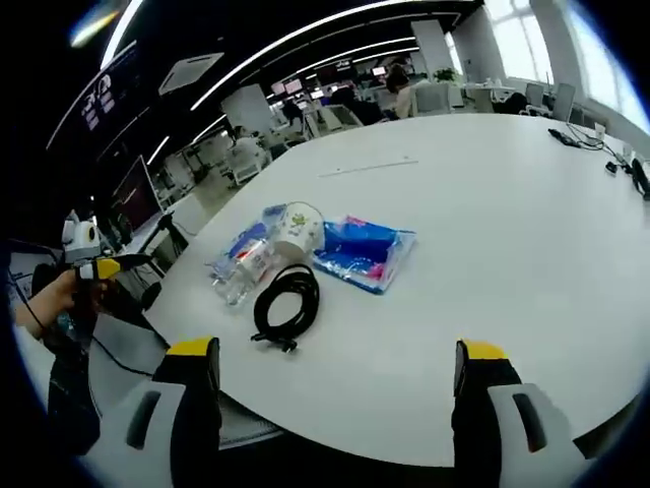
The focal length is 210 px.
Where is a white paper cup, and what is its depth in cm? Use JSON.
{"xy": [299, 236], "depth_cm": 33.0}
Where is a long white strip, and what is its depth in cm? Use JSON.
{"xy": [166, 139], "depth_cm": 373.8}
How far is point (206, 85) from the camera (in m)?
3.062
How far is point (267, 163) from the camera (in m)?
2.925
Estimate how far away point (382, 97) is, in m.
2.519
